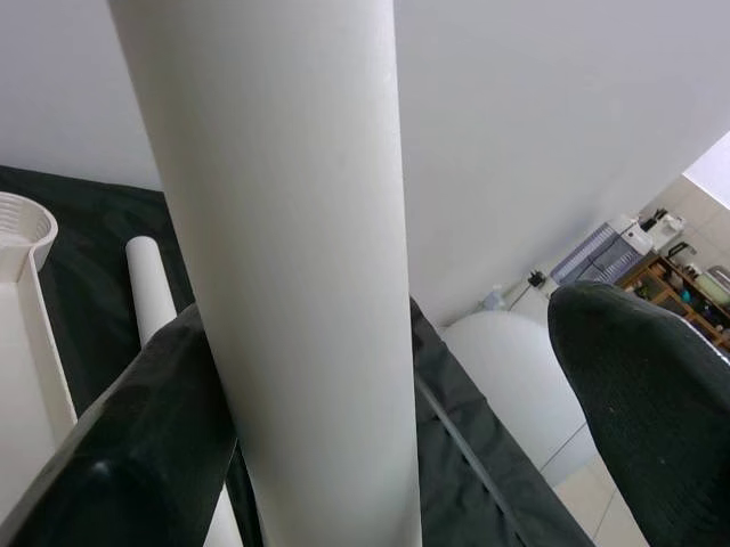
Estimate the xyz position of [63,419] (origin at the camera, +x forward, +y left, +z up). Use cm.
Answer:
(30.2, 20.0, -9.4)

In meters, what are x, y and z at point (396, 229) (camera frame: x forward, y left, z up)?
(0.066, -0.004, 0.006)

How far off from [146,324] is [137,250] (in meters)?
0.089

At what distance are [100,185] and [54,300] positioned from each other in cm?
13.3

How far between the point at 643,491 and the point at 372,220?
0.192 ft

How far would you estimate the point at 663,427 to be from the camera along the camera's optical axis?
67 mm

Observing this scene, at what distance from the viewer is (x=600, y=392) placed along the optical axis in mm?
81

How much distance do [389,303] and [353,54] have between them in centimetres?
3.3

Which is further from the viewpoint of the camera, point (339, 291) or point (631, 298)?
point (631, 298)

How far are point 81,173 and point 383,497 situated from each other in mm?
442

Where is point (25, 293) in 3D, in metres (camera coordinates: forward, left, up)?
(0.344, 0.255, -0.013)

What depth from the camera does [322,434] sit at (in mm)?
71

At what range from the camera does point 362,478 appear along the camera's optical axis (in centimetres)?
7.6

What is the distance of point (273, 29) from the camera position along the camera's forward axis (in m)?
0.049

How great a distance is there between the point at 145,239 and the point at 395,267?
1.461 feet

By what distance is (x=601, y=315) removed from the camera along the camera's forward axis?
8.2cm

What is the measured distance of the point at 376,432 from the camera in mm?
74

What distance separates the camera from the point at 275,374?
6.6 centimetres

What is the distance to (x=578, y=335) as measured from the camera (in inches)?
3.48
